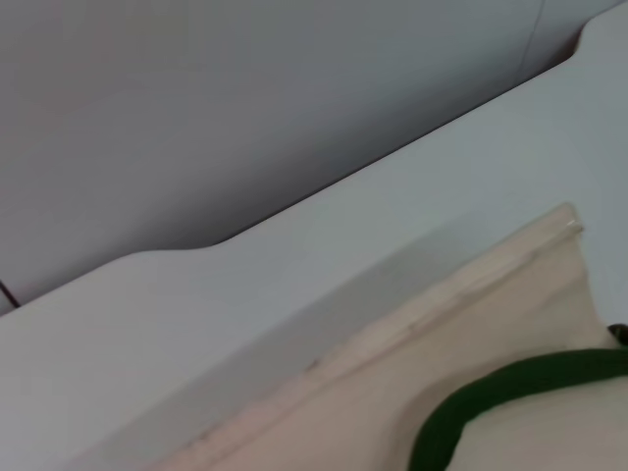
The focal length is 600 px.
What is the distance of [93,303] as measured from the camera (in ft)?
1.085

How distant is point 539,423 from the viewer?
252mm

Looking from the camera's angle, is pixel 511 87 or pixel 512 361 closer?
pixel 512 361

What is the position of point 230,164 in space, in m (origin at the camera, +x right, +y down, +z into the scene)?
(-0.045, -0.043, 0.351)

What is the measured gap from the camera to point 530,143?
15.74 inches

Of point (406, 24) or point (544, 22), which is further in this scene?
point (544, 22)

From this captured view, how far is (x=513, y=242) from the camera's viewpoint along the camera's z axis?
0.259m

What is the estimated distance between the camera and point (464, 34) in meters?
0.395

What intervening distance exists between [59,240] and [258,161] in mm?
121

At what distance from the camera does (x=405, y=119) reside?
0.424 metres

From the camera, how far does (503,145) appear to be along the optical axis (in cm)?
39.9

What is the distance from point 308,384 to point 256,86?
0.163 m

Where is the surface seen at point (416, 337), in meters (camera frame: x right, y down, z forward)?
(0.046, 0.042, 0.252)

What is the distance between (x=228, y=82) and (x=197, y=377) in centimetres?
15.2

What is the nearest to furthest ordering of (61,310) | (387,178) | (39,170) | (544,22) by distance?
(39,170) < (61,310) < (387,178) < (544,22)

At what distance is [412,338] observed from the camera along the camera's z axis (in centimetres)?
25.1

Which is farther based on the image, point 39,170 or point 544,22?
point 544,22

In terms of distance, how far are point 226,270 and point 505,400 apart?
0.548 ft

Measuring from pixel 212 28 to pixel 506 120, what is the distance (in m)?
0.225

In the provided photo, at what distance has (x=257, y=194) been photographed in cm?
38.7

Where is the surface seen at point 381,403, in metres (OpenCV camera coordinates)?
(0.031, 0.069, 0.249)

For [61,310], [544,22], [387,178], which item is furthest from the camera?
[544,22]

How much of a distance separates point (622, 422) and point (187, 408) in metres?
0.199
